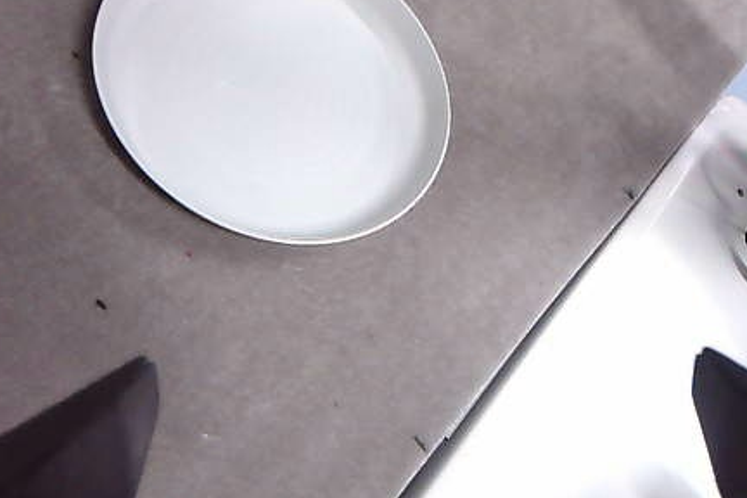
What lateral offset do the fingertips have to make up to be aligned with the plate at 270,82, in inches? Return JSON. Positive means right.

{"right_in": -3.3}

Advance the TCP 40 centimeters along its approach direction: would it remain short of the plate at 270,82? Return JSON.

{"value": false}

